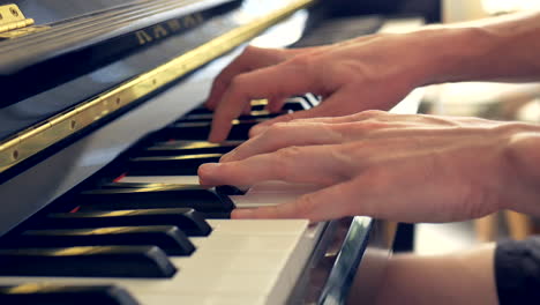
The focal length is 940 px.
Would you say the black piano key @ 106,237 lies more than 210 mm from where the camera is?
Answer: yes
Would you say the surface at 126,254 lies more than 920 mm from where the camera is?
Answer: no
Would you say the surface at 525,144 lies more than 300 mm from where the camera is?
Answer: yes
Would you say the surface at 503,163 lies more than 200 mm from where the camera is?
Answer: yes
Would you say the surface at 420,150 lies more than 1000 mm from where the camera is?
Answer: no
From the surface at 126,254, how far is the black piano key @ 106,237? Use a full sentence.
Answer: The real-world distance between the surface at 126,254 and the black piano key @ 106,237 is approximately 31 mm.
